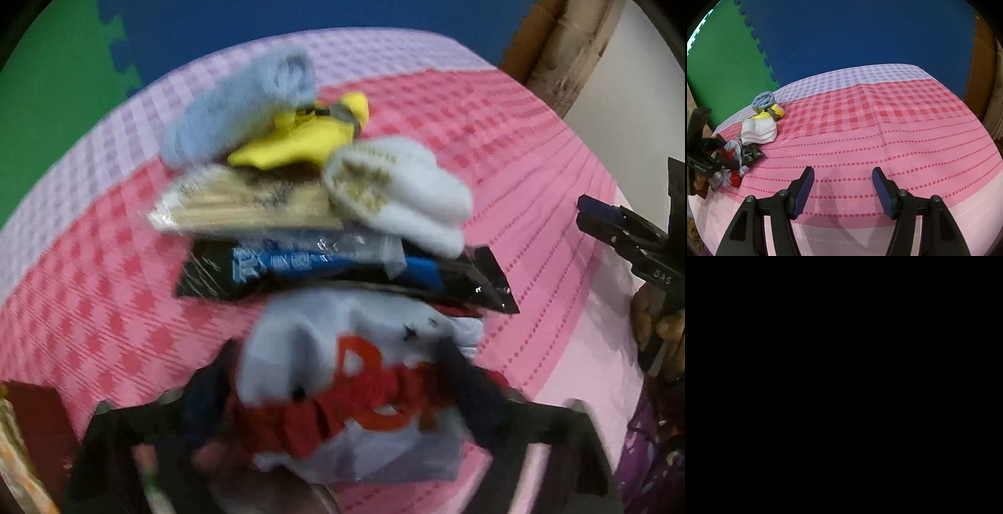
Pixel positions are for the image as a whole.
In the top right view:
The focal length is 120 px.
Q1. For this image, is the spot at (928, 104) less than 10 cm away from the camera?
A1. no

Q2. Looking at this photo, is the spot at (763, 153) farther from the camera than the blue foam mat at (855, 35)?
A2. no

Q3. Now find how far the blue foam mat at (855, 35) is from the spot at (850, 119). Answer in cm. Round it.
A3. 35 cm

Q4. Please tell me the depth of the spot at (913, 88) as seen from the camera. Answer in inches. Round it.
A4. 10 in

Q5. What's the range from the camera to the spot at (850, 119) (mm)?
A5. 207 mm

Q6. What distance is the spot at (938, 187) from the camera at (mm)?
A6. 98 mm

